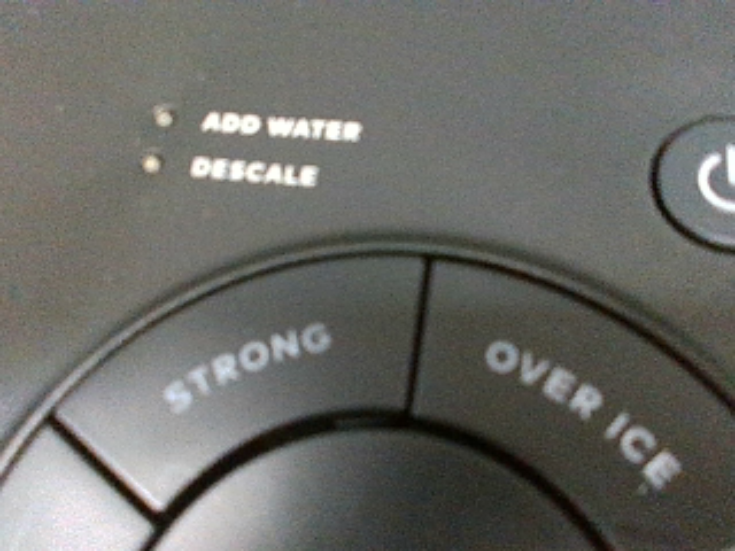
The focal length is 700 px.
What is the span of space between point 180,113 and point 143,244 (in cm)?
1.3

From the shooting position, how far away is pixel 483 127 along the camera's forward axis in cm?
6.2

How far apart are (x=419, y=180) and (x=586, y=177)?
0.55 inches

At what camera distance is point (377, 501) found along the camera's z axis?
5.1cm

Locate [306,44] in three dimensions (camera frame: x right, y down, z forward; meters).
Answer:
(-0.007, -0.022, 0.067)

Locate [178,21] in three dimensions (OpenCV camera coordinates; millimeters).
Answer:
(-20, -25, 70)

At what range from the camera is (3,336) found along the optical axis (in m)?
0.06

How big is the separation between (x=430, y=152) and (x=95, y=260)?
0.03 metres

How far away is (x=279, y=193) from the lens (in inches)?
2.45

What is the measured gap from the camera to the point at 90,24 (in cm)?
7.1

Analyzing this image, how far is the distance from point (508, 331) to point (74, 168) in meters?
0.04

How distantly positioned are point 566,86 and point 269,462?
0.133 feet

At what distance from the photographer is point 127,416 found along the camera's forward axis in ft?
0.18

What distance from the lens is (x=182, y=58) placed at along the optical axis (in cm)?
6.9

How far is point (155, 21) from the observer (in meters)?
0.07

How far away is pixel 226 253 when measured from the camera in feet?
0.20

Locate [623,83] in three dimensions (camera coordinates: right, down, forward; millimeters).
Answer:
(21, -17, 62)

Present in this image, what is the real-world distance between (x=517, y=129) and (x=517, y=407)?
2.4 centimetres
